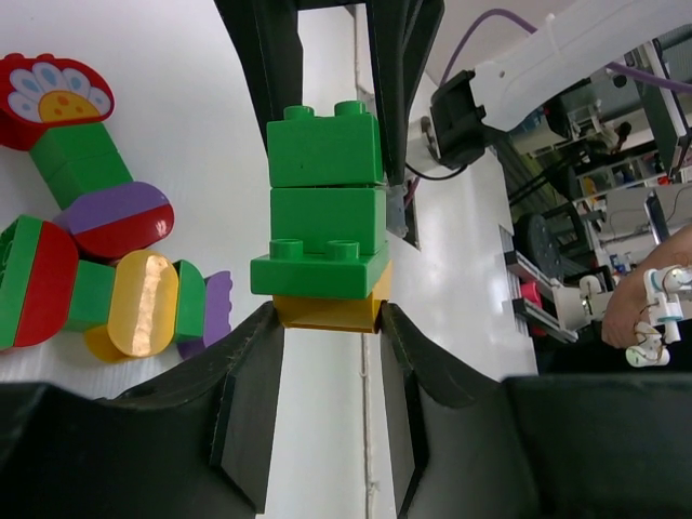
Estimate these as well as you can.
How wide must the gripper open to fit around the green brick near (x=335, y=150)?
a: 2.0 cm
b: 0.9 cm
a
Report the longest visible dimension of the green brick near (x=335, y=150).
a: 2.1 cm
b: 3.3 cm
b
